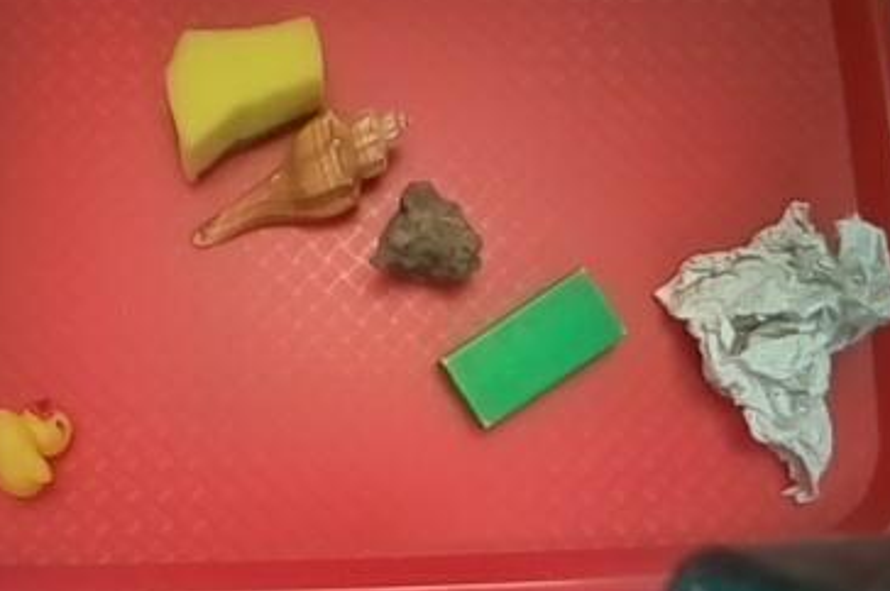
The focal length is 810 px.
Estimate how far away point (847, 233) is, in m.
0.276
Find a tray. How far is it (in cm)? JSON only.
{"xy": [358, 499], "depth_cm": 28.8}
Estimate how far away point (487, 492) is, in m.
0.289
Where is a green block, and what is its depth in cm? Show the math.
Location: (531, 345)
Edge pixels: (460, 398), (607, 300)
Size in the image = sqrt((607 - 460)**2 + (398 - 300)**2) = 177 px
Real size ~ 6.2 cm
Distance from the camera = focal length * real size / size in the image = 810 * 6.2 / 177 = 28.4 cm
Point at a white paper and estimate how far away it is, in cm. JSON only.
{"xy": [788, 330], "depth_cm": 27.1}
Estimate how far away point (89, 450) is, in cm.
28.7
